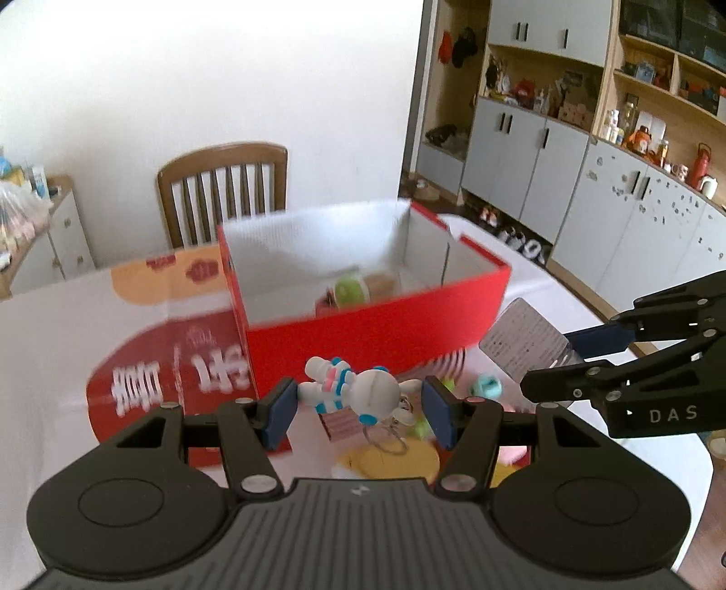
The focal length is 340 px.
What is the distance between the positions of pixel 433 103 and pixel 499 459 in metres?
3.18

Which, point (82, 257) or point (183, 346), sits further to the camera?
point (82, 257)

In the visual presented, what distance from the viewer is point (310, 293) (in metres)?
0.47

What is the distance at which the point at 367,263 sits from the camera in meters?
0.51

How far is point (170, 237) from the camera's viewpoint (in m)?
1.01

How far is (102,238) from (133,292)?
0.80 m

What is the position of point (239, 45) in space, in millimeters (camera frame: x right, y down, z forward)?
(-377, -810, 795)

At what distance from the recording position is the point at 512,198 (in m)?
2.19

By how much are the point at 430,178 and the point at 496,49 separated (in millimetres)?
1357

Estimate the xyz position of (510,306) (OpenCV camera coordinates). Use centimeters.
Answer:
(8.7, 0.2, 18.2)

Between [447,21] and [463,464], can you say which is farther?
[447,21]

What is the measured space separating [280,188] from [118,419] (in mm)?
1018

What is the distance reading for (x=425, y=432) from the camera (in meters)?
0.30

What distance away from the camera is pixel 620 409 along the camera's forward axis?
0.10m

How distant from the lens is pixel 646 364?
103 millimetres

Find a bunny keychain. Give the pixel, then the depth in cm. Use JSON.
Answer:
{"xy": [359, 394], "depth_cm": 14.8}

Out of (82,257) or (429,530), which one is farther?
(82,257)

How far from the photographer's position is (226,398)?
1.037 feet
